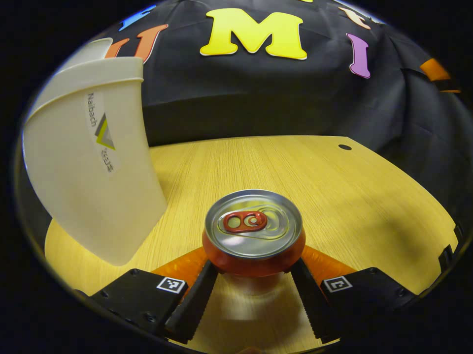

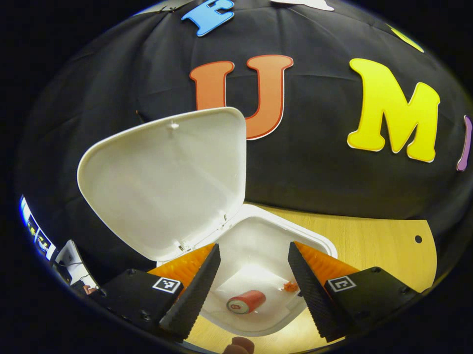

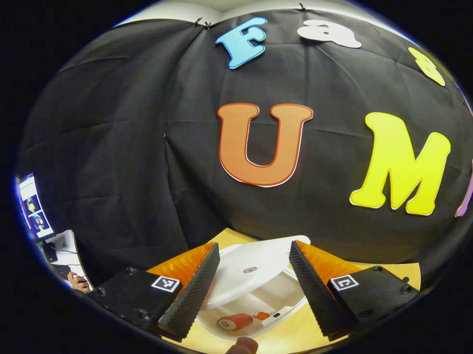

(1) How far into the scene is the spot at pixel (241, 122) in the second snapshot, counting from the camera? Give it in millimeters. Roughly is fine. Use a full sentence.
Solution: The z-distance from the camera to the spot at pixel (241, 122) in the second snapshot is 181 millimeters.
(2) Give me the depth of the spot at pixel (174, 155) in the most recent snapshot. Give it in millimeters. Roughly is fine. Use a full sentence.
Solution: In camera coordinates, the spot at pixel (174, 155) in the most recent snapshot has a depth of 632 millimeters.
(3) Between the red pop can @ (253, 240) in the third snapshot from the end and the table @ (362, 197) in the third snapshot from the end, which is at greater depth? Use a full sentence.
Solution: Comparing the red pop can @ (253, 240) in the third snapshot from the end with the table @ (362, 197) in the third snapshot from the end, the object at greater depth is the table.
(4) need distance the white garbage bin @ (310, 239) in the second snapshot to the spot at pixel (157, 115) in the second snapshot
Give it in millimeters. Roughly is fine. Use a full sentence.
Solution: The distance from the white garbage bin @ (310, 239) in the second snapshot to the spot at pixel (157, 115) in the second snapshot is 622 millimeters.
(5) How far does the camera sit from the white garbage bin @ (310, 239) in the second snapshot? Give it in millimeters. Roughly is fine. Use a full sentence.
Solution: Measured from the camera, the white garbage bin @ (310, 239) in the second snapshot is 179 millimeters away.
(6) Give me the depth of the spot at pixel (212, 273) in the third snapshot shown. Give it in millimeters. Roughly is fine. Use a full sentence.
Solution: From where the picture was taken, the spot at pixel (212, 273) in the third snapshot shown is about 108 millimeters away.
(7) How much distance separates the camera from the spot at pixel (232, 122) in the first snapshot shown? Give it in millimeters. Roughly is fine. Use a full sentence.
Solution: From where the picture was taken, the spot at pixel (232, 122) in the first snapshot shown is about 500 millimeters away.
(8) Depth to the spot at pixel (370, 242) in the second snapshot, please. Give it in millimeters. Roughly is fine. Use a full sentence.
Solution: The range from the camera to the spot at pixel (370, 242) in the second snapshot is 356 millimeters.
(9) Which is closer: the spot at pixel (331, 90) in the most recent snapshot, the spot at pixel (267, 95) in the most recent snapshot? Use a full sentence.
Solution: Of the spot at pixel (331, 90) in the most recent snapshot and the spot at pixel (267, 95) in the most recent snapshot, nearest the camera position is the spot at pixel (331, 90) in the most recent snapshot.
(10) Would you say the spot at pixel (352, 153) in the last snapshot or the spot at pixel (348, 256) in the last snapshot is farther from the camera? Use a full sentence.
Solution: For the spot at pixel (352, 153) in the last snapshot versus the spot at pixel (348, 256) in the last snapshot, the deeper object is the spot at pixel (348, 256) in the last snapshot.
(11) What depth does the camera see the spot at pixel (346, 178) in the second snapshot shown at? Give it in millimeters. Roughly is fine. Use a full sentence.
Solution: The estimated depth of the spot at pixel (346, 178) in the second snapshot shown from the camera is 367 millimeters.
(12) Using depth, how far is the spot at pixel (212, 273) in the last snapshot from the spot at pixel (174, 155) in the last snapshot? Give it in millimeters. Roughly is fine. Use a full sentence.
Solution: From the spot at pixel (212, 273) in the last snapshot to the spot at pixel (174, 155) in the last snapshot it is 610 millimeters.
